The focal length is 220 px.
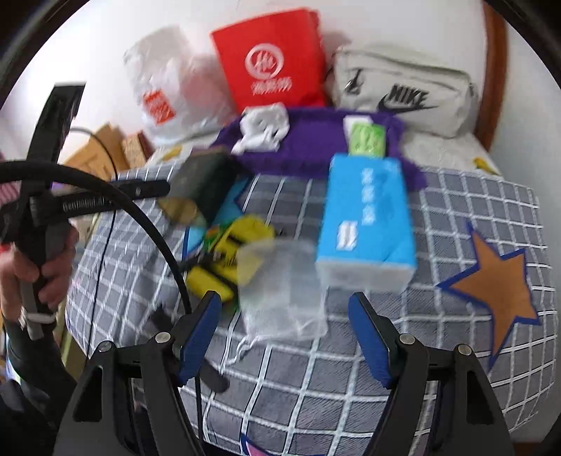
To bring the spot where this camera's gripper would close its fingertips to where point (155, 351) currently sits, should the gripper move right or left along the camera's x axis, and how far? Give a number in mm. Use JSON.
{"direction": "left", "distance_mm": 49}

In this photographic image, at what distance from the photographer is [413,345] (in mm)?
64

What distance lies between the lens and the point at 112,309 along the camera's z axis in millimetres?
242

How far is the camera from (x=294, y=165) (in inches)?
11.92

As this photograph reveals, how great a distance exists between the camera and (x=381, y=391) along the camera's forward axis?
0.13 meters

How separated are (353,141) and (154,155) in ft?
1.79

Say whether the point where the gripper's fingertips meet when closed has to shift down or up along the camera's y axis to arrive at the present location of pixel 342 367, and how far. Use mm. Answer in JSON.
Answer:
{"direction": "down", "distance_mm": 80}

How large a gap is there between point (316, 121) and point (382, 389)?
0.47m

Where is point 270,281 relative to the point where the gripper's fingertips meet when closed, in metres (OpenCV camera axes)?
(-0.016, 0.007, 0.087)

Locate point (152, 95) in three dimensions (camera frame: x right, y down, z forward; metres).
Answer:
(-0.320, -0.344, 0.361)

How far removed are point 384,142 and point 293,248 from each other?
0.22m

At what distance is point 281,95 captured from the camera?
41.8cm

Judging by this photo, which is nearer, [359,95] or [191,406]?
[191,406]

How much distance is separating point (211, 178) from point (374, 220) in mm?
222

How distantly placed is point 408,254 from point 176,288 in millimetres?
263

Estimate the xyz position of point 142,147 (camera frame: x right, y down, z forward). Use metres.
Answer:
(-0.628, -0.398, 0.735)

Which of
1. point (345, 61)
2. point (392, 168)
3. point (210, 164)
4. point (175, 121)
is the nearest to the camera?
point (392, 168)

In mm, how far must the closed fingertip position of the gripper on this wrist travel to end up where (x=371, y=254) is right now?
83

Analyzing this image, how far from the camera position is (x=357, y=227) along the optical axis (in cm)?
18.2

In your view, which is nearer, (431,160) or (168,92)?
(431,160)

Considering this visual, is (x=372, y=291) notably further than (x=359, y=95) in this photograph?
No

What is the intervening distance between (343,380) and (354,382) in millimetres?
11

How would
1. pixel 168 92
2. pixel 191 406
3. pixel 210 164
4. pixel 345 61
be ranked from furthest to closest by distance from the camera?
1. pixel 168 92
2. pixel 345 61
3. pixel 210 164
4. pixel 191 406

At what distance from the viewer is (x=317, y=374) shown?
0.17m

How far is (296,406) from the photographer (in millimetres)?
148

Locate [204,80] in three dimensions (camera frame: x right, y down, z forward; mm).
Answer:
(-203, -398, 406)

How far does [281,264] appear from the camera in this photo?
22.3 cm
